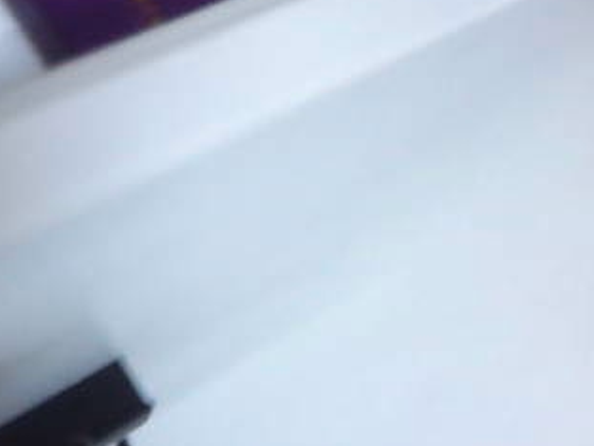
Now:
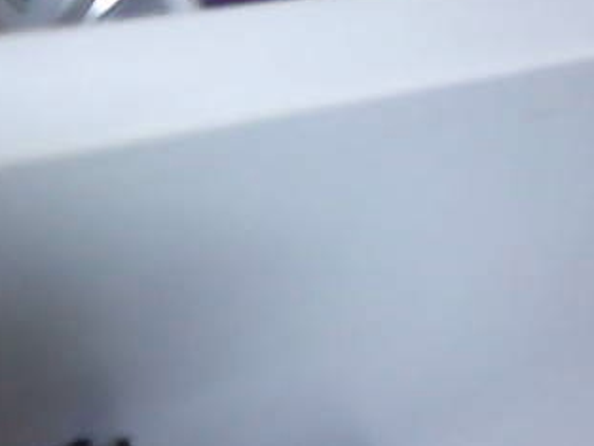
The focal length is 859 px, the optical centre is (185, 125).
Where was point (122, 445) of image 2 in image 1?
on the gripper
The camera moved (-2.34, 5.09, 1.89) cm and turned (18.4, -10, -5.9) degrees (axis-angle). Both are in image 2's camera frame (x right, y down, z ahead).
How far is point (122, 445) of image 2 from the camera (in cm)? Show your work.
Match in image 1: it moves with the camera, so can't triangulate
Depth ~ 9.3 cm
